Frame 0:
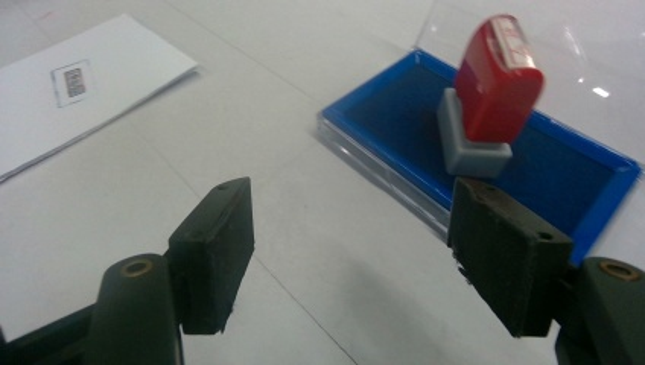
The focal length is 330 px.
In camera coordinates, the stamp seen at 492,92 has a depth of 127 mm.
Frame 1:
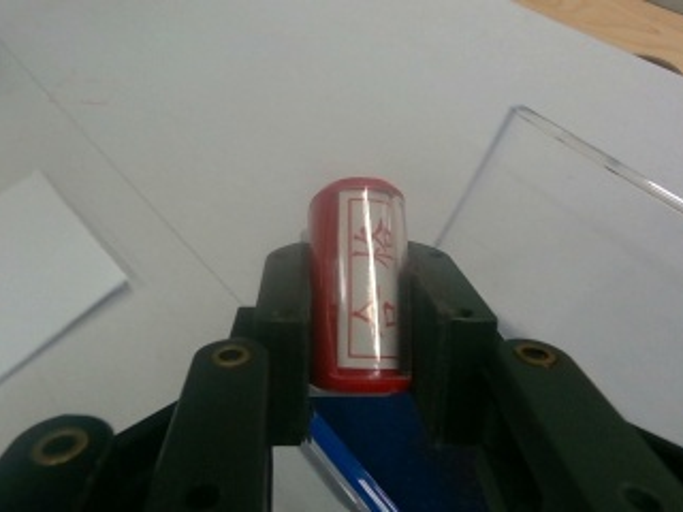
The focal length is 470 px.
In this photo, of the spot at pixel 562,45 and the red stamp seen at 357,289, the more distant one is the spot at pixel 562,45.
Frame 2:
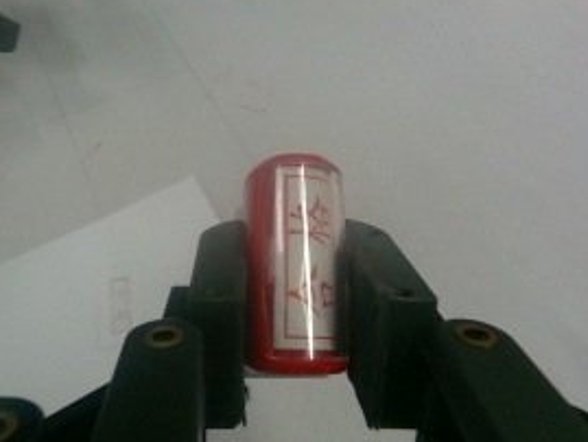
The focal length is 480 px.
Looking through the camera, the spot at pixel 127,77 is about 323 mm away.
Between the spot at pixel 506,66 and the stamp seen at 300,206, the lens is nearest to the stamp seen at 300,206.
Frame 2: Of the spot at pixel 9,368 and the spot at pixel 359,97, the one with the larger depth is the spot at pixel 359,97.
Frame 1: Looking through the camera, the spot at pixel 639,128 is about 280 mm away.
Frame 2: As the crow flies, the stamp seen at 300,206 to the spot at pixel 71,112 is 264 mm.
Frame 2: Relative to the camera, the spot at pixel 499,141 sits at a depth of 291 mm.
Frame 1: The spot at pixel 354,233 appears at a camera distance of 96 mm.
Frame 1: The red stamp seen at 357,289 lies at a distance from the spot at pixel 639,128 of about 266 mm.
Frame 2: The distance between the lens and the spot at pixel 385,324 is 76 mm.
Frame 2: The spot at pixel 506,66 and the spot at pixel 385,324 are 305 mm apart.
